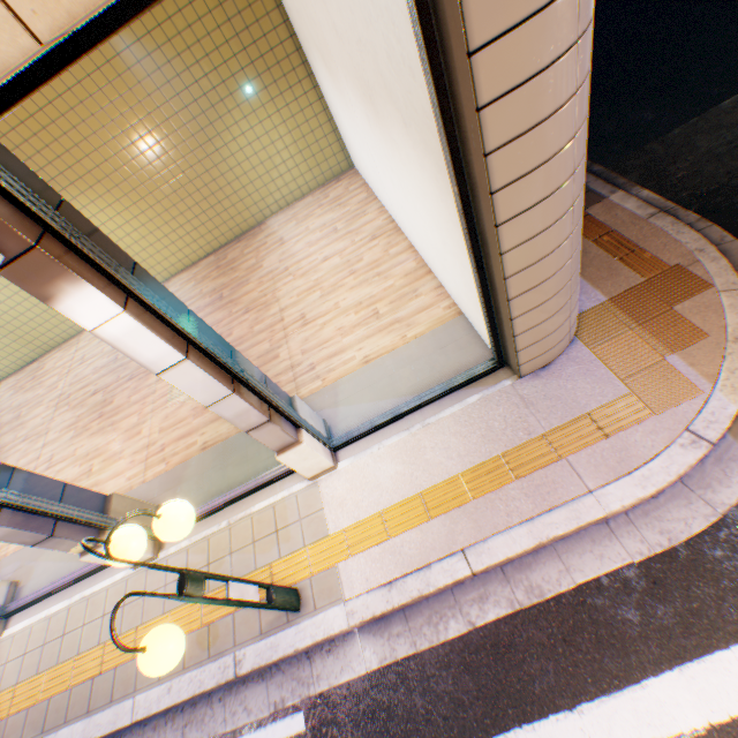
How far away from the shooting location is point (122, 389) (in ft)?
26.2

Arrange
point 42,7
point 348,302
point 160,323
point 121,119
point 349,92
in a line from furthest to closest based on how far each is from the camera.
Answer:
point 121,119
point 348,302
point 349,92
point 160,323
point 42,7

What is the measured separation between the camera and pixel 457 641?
3.52 metres

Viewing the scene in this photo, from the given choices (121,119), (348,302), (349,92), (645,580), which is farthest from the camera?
(121,119)

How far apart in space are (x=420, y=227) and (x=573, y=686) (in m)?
5.14

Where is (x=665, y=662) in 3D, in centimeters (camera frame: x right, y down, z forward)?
(235, 233, 293)

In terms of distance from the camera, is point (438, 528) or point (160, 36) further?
point (160, 36)

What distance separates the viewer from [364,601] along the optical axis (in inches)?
151

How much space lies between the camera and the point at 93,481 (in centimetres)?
666

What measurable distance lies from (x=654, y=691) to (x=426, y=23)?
4879 millimetres

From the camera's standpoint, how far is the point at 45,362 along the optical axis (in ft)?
34.1

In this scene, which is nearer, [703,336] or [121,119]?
[703,336]

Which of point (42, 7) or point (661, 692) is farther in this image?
point (661, 692)

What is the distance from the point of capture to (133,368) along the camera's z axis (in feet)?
27.2

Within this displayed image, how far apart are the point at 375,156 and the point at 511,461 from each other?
4.81 meters

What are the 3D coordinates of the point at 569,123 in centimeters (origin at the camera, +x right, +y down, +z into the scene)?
(135, -165, 248)

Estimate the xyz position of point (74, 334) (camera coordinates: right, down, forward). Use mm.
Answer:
(-8309, -959, 10406)

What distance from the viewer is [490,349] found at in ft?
14.9

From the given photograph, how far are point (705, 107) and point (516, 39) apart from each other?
6702 millimetres

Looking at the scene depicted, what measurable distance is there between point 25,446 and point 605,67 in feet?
49.5

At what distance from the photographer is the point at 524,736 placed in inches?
118

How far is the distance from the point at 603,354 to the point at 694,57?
703 centimetres

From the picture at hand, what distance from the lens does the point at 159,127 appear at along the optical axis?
7.72 m
